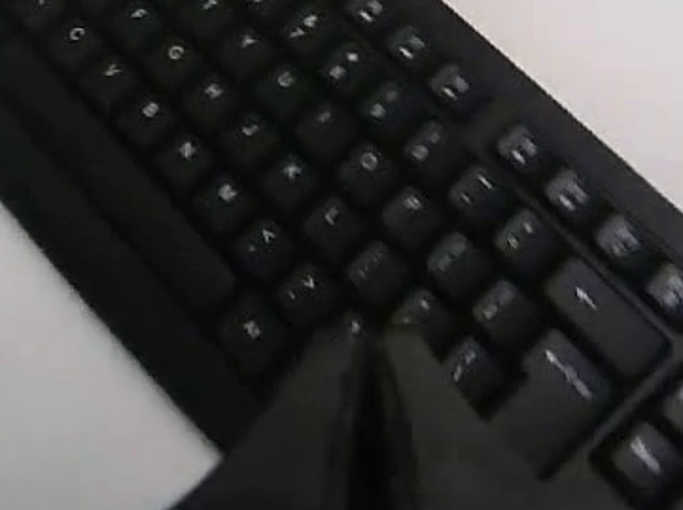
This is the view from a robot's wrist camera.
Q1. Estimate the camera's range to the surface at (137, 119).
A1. From where the picture was taken, the surface at (137, 119) is about 29.5 cm away.

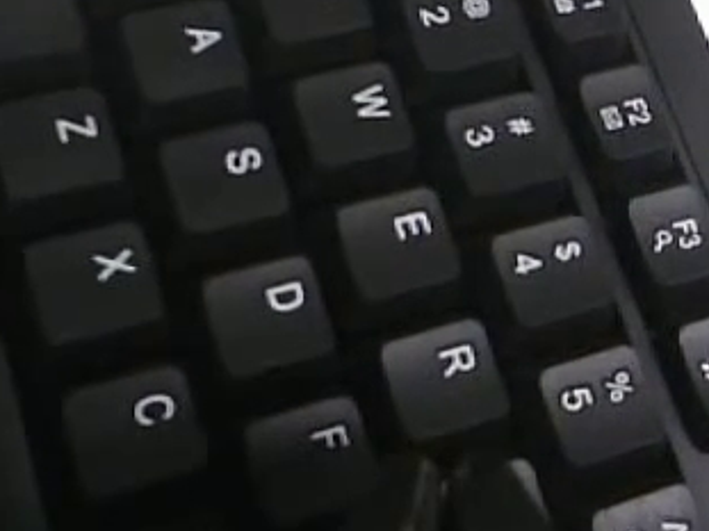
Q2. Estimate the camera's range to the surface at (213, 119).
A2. From where the picture was taken, the surface at (213, 119) is about 15.2 cm away.

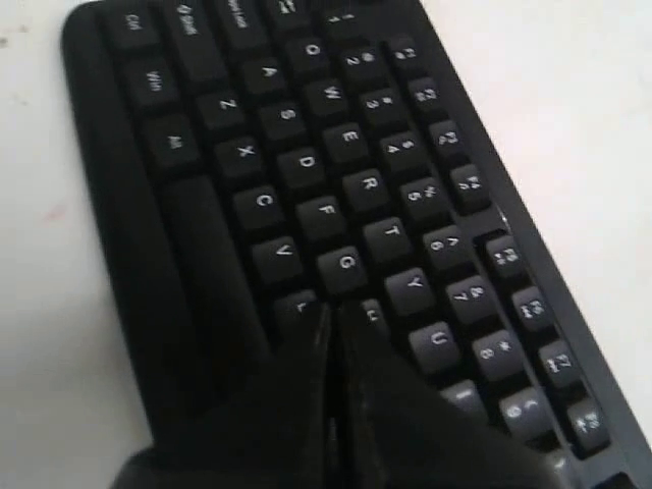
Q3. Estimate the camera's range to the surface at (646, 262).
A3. From where the picture was taken, the surface at (646, 262) is about 21.6 cm away.

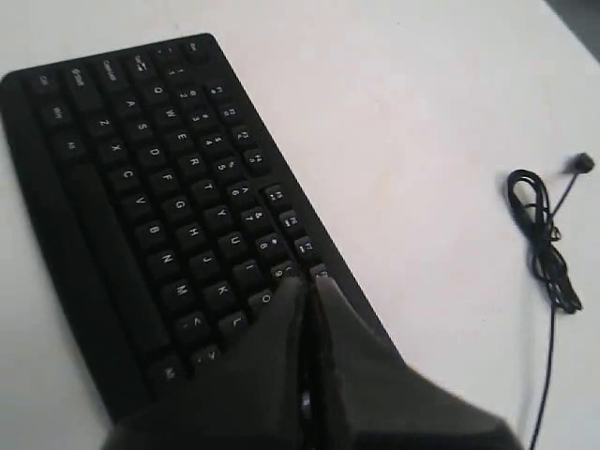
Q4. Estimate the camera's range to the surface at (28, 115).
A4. From where the picture was taken, the surface at (28, 115) is about 27.2 cm away.

